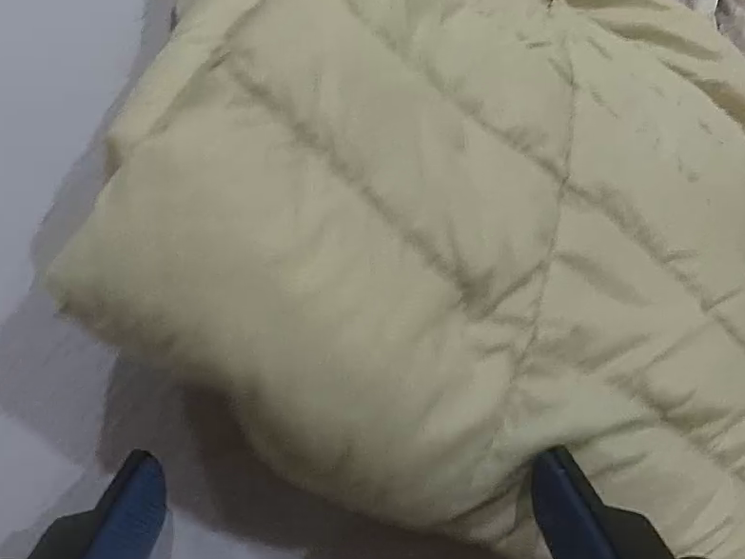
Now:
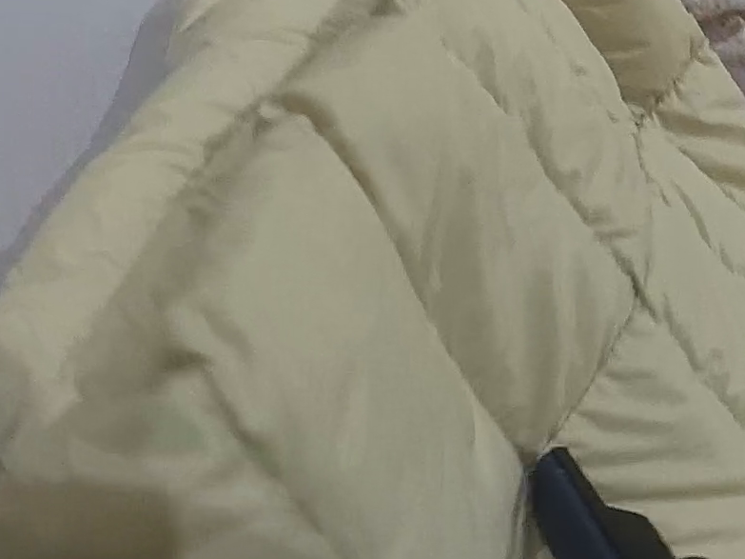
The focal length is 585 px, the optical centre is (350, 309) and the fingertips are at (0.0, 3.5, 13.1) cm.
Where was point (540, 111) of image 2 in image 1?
[450, 16]
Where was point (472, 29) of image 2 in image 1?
out of view
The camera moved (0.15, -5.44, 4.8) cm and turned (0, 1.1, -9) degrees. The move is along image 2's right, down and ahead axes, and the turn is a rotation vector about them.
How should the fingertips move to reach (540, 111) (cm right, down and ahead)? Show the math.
Same point in image 1: (450, 16)
Lens distortion: too large to triangulate
Estimated depth ≈ 11.9 cm
Right of the camera ≈ 4.2 cm
Down from the camera ≈ -4.3 cm
From the fingertips = (right, down, depth) − fingertips = (4.2, -4.3, 11.9) − (0.0, 3.5, 13.1) = (4.2, -7.8, -1.2) cm
Would the fingertips close on that exact spot? no
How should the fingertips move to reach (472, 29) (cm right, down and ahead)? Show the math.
Same point in image 1: out of view, so can't triangulate
Estimated depth ≈ 11.4 cm
Right of the camera ≈ 2.6 cm
Down from the camera ≈ -6.0 cm
From the fingertips = (right, down, depth) − fingertips = (2.6, -6.0, 11.4) − (0.0, 3.5, 13.1) = (2.6, -9.5, -1.7) cm
Would the fingertips close on that exact spot? no
